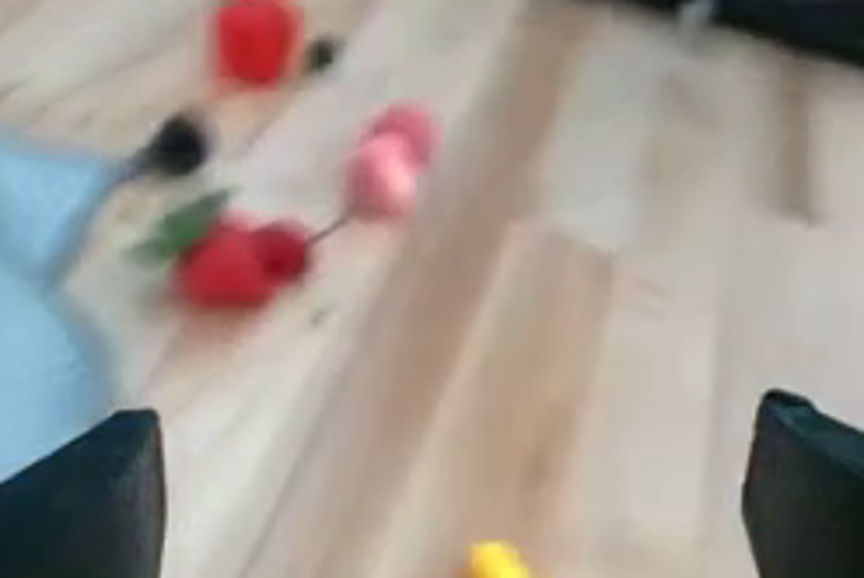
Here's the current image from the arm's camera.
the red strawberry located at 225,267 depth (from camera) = 0.373m
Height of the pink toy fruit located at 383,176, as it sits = 0.024m
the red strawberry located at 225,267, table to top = 0.027m
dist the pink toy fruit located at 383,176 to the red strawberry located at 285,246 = 0.062m
